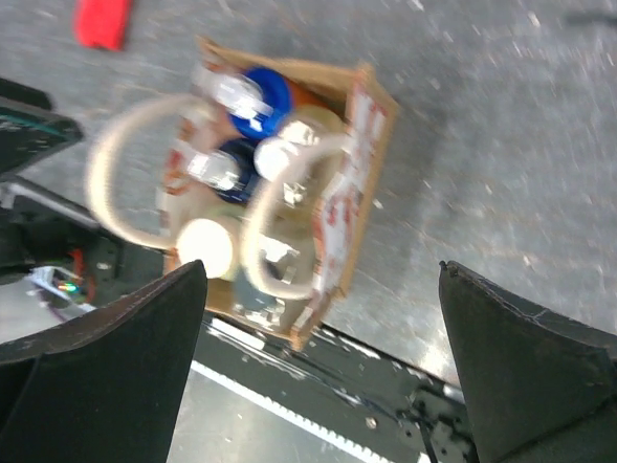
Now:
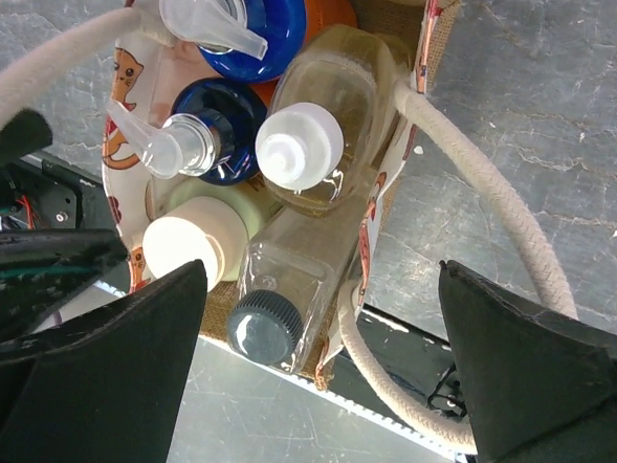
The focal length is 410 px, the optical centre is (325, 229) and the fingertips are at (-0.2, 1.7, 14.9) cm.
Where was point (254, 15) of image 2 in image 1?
[262, 97]
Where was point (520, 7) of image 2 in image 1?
[435, 110]
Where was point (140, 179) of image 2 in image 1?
[183, 205]
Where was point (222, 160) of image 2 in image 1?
[240, 185]
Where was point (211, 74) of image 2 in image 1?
[237, 139]
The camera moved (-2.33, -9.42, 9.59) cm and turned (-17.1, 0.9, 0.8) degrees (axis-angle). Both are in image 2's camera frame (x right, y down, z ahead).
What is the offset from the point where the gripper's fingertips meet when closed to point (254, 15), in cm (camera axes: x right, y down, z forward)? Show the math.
Match in image 1: (262, 97)
Lens distortion: small
Corrected for the turn = (262, 97) rotated by (17.1, -0.9, -0.8) degrees = (242, -57)
Parallax in y = -57 - 15 = -72 px
Pixels from centre = -57 - 229 = -286 px
Depth = (focal length · move down - pixels from centre · move ahead) / parallax = (410 · (-9.42) - (-286) · 9.59) / (-72) = (-3862.2 - (-2742.74)) / (-72) = -1119.46 / (-72) = 15.5 cm
Right of the camera = (x - centre x) · depth / focal length = (254 - 325) · 15.5 / 410 = -2.7 cm
Down from the camera = (y - centre y) · depth / focal length = (15 - 229) · 15.5 / 410 = -8.1 cm
From the fingertips = (right, down, depth) - fingertips = (-2.7, -8.1, 15.5) - (-0.2, 1.7, 14.9) = (-2.5, -9.8, 0.6) cm
Between the fingers? no
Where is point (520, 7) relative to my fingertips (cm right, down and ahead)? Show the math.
Match in image 1: (435, 110)
Lens distortion: small
Corrected for the turn = (435, 110) rotated by (17.1, -0.9, -0.8) degrees = (441, -41)
Parallax in x = 441 - 520 = -79 px
Pixels from centre = 441 - 325 = 116 px
Depth = (focal length · move right - pixels from centre · move ahead) / parallax = (410 · (-2.33) - 116 · 9.59) / (-79) = (-955.3 - 1112.44) / (-79) = -2067.74 / (-79) = 26.2 cm
Right of the camera ≈ 12.5 cm
Down from the camera ≈ -14.4 cm
From the fingertips = (right, down, depth) - fingertips = (12.5, -14.4, 26.2) - (-0.2, 1.7, 14.9) = (12.7, -16.1, 11.3) cm
Between the fingers? no
